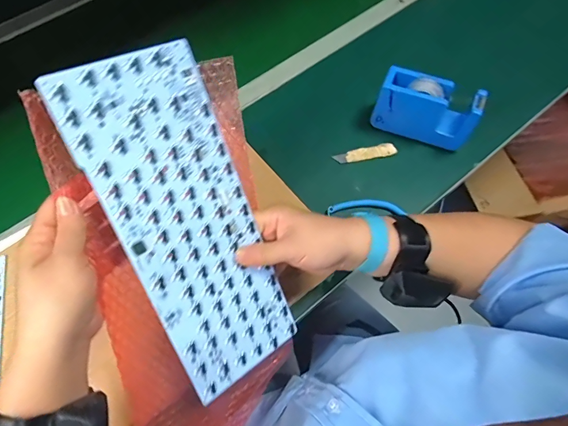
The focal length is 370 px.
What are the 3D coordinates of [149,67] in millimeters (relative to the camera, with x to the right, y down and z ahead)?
(-112, -120, 294)

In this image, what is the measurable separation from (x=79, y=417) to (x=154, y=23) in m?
1.218

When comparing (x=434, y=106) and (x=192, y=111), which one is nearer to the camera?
(x=192, y=111)

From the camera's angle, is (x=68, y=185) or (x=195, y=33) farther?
(x=195, y=33)

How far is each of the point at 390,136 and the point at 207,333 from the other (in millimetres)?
383

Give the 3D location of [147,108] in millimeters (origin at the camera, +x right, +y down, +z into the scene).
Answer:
(-114, -87, 296)

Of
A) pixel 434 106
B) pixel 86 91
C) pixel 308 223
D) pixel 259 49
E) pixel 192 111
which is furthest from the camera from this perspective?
pixel 259 49

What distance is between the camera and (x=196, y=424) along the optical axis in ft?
1.278

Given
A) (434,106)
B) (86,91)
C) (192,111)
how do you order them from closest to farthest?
(86,91) → (192,111) → (434,106)

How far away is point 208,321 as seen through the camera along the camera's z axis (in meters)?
0.345

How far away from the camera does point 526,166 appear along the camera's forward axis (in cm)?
127.5

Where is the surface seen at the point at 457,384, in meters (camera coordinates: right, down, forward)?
(0.119, 0.119, 0.270)

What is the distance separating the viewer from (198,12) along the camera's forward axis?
1.117 m

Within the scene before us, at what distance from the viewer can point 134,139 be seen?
0.961ft

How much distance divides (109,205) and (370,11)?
0.656 meters

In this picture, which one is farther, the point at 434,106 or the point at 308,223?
the point at 434,106

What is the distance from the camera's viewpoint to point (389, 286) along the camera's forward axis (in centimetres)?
36.7

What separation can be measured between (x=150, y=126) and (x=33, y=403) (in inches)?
8.57

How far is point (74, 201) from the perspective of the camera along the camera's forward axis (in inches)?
11.60

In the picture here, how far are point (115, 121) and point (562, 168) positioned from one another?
4.629 feet

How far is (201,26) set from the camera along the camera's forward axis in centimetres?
113.7

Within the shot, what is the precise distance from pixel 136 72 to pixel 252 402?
462 millimetres

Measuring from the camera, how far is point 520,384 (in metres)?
0.252
